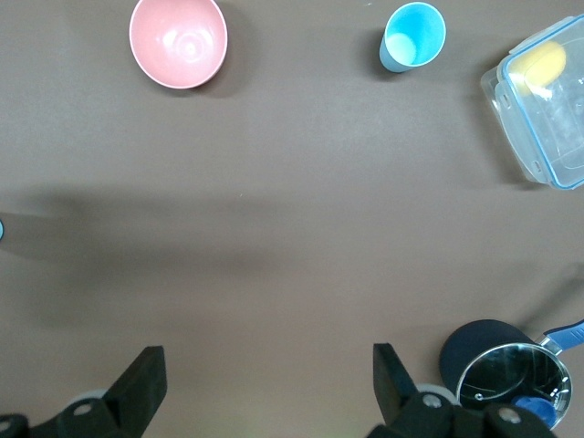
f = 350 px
Which is the far one, the point at (296, 401) or the point at (279, 96)?

the point at (296, 401)

Checking: how far is the point at (78, 353) from my camera right now in mm?

631 mm

How far off is the point at (373, 404) from whoever took this picture in mm?

632 mm

